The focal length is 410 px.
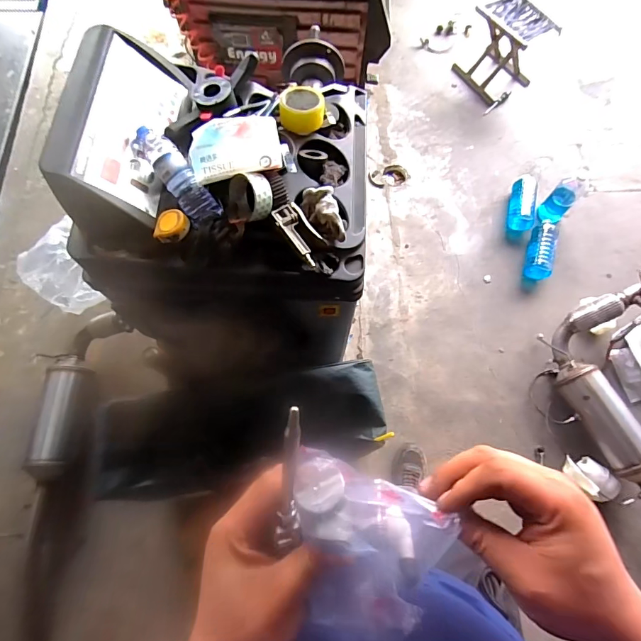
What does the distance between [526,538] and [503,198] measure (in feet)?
5.431

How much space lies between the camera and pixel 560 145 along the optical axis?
1850 millimetres

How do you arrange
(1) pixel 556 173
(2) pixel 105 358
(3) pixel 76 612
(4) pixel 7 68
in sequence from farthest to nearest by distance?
(4) pixel 7 68
(1) pixel 556 173
(2) pixel 105 358
(3) pixel 76 612

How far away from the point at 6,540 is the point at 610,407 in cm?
177.1

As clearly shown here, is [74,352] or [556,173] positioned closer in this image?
[74,352]

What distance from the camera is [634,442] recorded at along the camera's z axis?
1201 mm

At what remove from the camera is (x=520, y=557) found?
26.7 cm

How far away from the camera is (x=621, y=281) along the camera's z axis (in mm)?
1556

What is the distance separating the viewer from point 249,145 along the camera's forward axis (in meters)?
0.721

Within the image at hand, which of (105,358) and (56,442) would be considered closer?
(56,442)

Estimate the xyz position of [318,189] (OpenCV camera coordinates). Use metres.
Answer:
(-0.003, -0.251, 0.787)

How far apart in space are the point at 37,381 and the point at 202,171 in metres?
1.105

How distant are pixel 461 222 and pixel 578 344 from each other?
633 millimetres

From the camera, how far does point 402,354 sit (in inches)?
57.42

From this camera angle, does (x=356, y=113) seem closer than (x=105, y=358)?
Yes

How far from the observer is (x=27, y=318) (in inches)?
58.80

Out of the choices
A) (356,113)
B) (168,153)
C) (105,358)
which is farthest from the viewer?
(105,358)

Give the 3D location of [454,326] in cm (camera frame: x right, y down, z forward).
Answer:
(48.7, 2.2, 150.0)

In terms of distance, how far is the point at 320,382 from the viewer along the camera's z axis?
965 millimetres

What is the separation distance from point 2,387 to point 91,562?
2.094ft

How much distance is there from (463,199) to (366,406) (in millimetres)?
1144

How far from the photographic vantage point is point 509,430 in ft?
4.427

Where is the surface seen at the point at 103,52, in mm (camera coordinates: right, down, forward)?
(-393, -487, 744)
